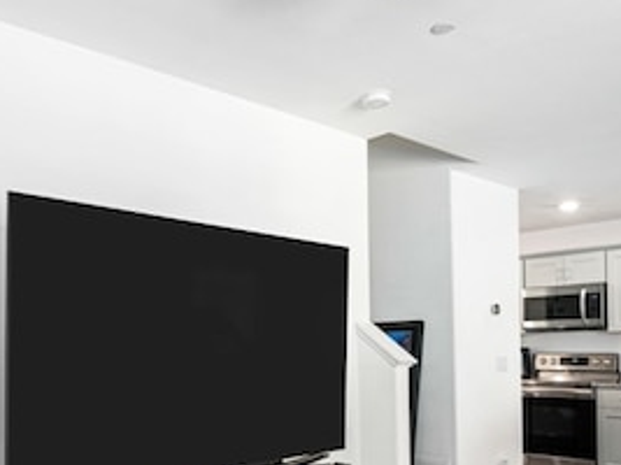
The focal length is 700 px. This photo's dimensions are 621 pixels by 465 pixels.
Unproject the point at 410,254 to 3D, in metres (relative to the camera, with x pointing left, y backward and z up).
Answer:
(-0.69, -4.89, -0.18)

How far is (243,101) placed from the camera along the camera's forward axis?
348 centimetres

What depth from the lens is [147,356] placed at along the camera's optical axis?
93.1 inches

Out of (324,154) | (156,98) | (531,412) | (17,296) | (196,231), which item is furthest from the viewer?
(531,412)

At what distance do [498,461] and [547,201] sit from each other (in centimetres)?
225

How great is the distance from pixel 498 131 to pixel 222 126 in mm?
1598

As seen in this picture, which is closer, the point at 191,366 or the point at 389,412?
the point at 191,366

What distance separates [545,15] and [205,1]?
124 centimetres

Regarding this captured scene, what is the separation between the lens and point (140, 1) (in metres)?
2.60

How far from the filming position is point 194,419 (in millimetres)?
2448

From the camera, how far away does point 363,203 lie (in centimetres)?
401

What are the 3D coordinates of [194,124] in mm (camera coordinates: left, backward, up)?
(523, -3249, 461)

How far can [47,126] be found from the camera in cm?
277

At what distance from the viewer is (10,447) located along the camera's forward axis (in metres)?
2.02

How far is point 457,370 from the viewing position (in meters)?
4.50

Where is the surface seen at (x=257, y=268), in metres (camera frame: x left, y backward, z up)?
(0.21, -2.75, -0.15)

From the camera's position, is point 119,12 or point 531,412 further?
point 531,412

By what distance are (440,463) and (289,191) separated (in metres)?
2.15

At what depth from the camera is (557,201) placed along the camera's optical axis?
19.3 feet

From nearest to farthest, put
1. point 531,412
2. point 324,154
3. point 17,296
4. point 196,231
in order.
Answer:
1. point 17,296
2. point 196,231
3. point 324,154
4. point 531,412

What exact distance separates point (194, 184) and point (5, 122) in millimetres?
824

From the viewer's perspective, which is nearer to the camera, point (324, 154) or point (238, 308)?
point (238, 308)

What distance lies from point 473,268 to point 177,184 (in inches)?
96.9
